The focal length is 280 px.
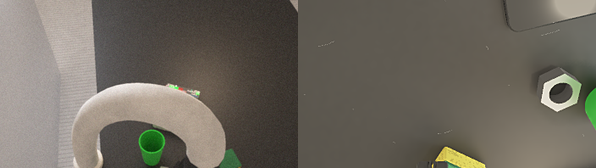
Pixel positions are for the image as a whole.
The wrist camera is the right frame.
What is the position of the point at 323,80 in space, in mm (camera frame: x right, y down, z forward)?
(-139, -3, 316)

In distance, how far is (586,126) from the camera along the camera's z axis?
327 millimetres

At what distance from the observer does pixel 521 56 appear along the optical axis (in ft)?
0.966

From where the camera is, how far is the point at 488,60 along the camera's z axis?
0.977 ft

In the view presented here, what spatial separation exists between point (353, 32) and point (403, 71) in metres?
0.064

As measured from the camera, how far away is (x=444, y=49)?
0.295 meters

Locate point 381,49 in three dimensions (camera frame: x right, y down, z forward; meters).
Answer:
(-0.069, -0.036, 0.298)

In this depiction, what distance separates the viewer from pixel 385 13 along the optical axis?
28.2cm

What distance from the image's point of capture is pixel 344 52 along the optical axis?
0.986ft

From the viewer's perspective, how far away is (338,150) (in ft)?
1.168

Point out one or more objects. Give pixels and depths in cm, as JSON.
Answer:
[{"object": "nut", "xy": [564, 96], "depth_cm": 30.1}]

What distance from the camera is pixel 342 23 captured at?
0.288m
